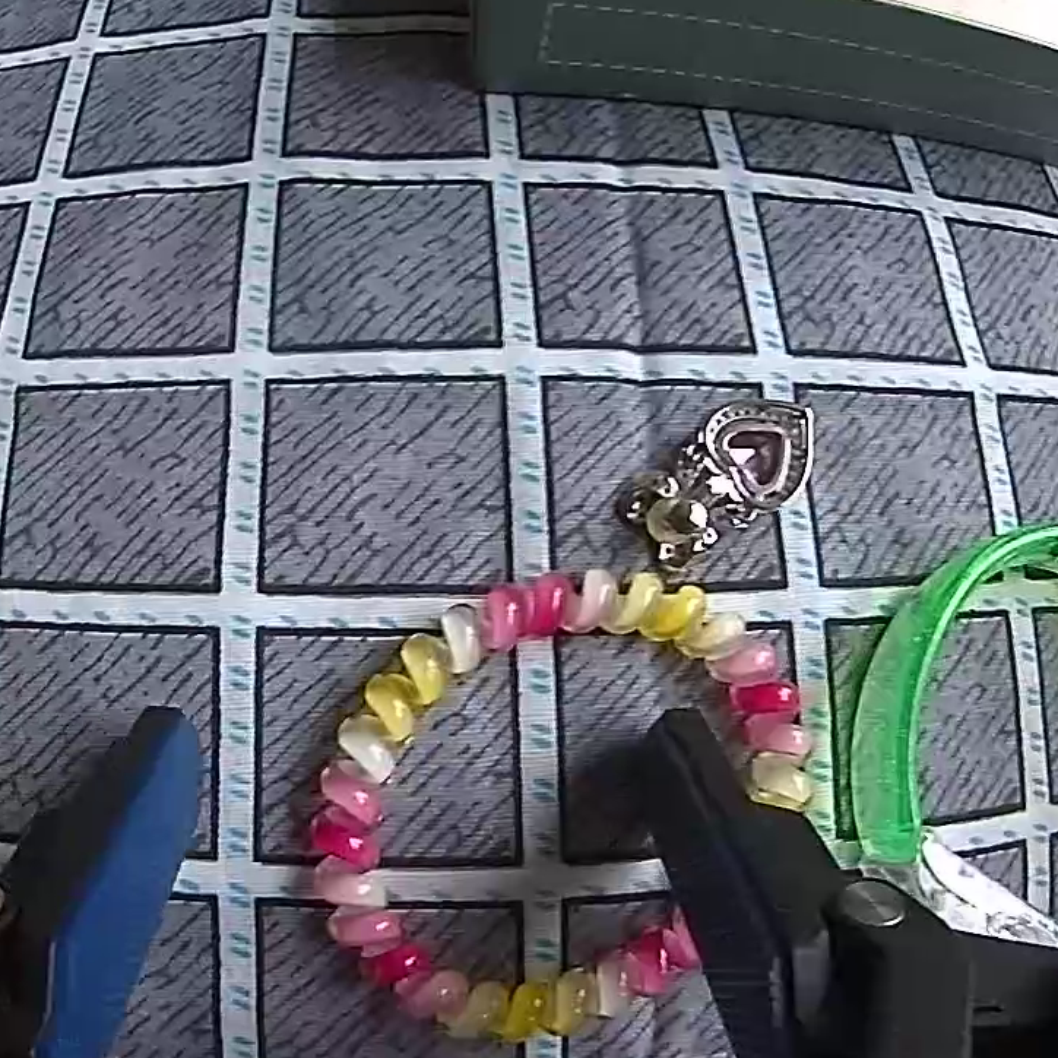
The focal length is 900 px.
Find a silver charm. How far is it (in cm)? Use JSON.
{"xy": [744, 465], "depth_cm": 13.3}
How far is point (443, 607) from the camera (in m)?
0.13
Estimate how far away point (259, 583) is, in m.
0.13
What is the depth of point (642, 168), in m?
0.15
